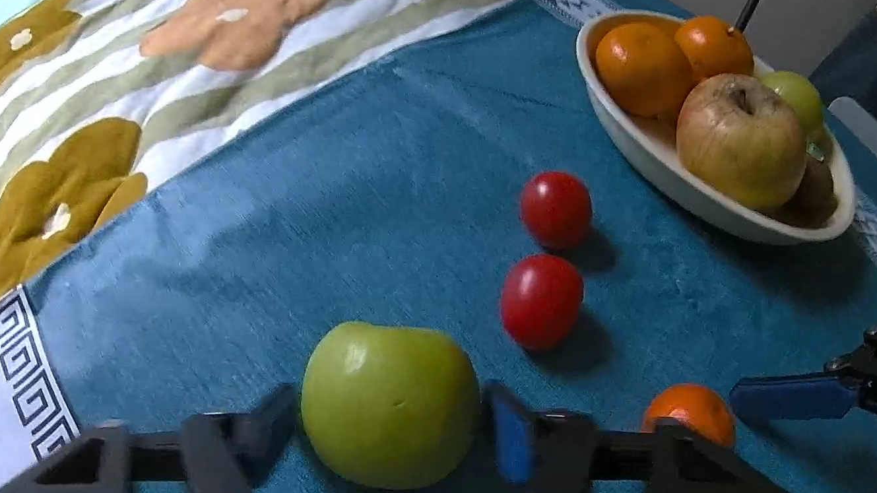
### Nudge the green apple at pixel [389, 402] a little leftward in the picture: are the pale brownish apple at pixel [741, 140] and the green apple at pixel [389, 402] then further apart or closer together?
further apart

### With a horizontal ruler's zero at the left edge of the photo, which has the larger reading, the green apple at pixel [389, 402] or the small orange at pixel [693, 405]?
the small orange

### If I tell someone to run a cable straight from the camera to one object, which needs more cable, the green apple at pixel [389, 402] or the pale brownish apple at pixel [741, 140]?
the pale brownish apple

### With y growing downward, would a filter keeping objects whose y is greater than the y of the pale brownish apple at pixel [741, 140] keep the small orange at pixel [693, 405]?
yes

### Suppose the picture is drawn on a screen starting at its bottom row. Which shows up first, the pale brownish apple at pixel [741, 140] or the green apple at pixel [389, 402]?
the green apple

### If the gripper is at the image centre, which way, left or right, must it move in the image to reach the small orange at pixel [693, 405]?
right

